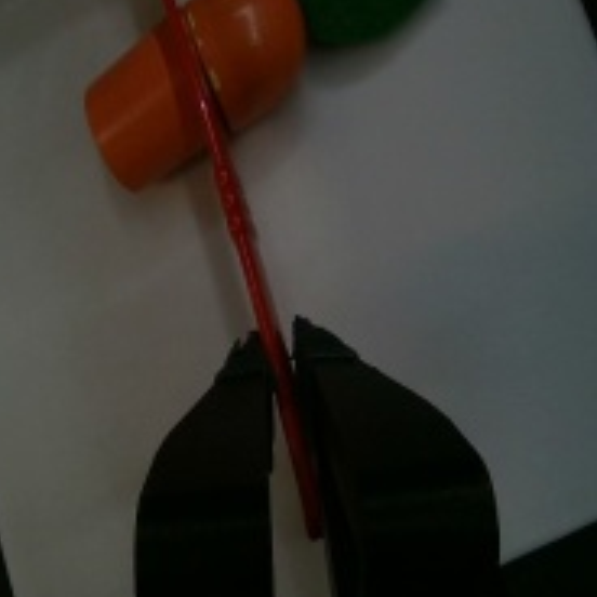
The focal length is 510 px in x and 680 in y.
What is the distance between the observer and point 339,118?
0.638 ft

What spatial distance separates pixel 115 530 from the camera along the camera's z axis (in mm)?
193

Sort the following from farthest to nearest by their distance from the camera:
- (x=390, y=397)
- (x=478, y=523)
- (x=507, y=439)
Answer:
1. (x=507, y=439)
2. (x=390, y=397)
3. (x=478, y=523)

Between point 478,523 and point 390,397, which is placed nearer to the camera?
point 478,523

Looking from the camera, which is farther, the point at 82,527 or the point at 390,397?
the point at 82,527

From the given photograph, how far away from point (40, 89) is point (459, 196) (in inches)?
6.87

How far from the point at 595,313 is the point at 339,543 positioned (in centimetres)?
12.2

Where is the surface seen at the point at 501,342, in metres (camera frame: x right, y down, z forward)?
(0.071, 0.011, 0.182)

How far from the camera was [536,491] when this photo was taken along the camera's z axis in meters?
0.18

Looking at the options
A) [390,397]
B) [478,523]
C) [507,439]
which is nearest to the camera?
[478,523]

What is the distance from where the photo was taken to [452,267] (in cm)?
18.6

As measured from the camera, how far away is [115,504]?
7.64 inches

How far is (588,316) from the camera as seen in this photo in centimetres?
17.9

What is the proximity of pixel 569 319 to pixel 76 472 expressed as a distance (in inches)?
7.37

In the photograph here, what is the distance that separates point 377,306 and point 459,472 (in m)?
0.12

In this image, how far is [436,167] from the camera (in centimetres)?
18.9

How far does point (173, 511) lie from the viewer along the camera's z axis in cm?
7.2

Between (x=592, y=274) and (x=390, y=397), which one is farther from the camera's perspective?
(x=592, y=274)

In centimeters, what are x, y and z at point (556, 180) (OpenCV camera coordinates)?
(9.1, -3.2, 18.4)

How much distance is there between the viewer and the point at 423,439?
0.266 feet

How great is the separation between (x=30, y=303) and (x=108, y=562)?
0.08m

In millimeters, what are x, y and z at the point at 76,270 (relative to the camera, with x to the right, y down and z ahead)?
(-91, -8, 203)
